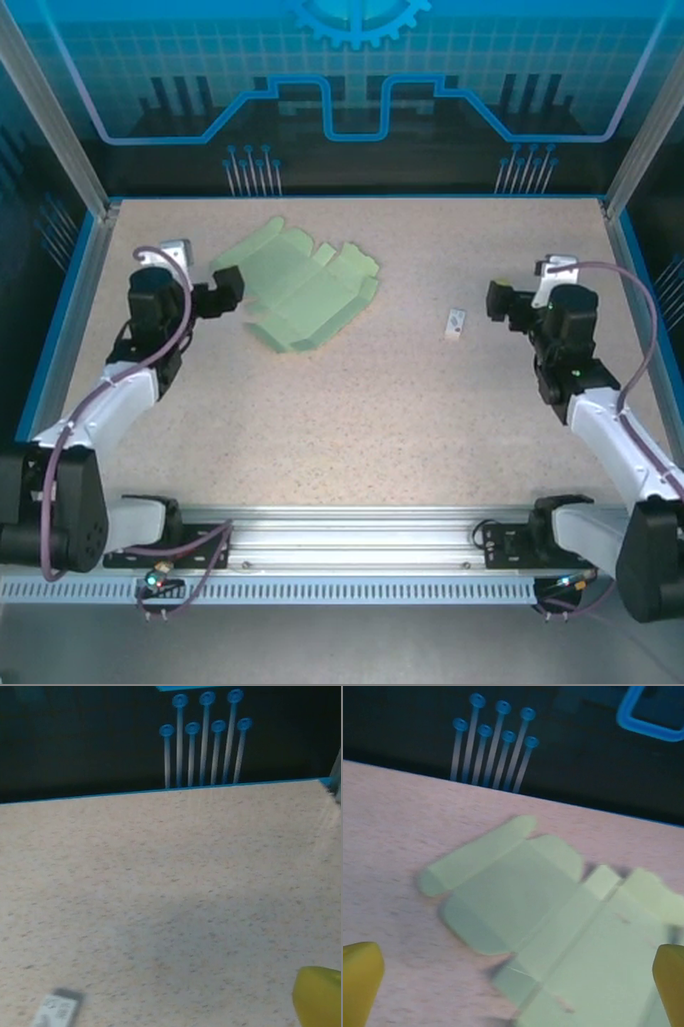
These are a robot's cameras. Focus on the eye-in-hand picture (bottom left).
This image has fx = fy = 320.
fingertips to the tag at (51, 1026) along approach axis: 105 millimetres
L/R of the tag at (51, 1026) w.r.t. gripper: left
